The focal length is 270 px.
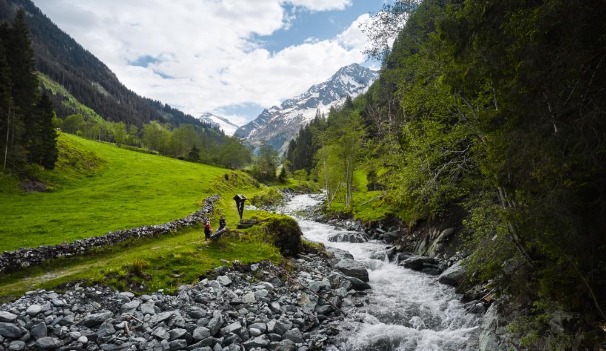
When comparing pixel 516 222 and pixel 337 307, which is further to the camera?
pixel 337 307

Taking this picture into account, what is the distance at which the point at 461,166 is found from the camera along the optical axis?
11.8m

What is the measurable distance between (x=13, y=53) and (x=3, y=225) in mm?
33109

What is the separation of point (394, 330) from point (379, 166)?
25047mm

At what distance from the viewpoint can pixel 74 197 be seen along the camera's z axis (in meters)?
32.6

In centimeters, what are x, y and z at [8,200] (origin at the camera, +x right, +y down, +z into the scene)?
(-3125, 260, 2894)

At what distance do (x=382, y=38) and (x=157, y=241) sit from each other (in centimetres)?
2249

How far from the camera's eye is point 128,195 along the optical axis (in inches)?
1444

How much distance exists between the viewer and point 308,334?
36.2 ft

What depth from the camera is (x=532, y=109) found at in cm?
676

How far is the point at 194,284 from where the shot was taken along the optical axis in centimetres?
1272

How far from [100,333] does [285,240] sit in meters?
12.1

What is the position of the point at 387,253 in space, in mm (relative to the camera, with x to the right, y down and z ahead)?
(6638, 6162, 21438)

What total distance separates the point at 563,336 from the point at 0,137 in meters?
51.7

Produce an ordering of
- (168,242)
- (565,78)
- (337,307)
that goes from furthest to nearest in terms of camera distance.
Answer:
1. (168,242)
2. (337,307)
3. (565,78)

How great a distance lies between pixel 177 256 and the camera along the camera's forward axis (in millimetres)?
14508

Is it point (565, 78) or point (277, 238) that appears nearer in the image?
point (565, 78)

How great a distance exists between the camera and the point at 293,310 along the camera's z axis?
1230 cm

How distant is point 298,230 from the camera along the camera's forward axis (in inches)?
808

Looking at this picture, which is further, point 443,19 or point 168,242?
point 168,242

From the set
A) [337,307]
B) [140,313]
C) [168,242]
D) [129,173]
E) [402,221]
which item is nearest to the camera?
[140,313]

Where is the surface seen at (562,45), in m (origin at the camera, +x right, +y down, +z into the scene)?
(5.69, -2.86, 5.98)

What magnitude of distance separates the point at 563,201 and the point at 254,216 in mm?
19472
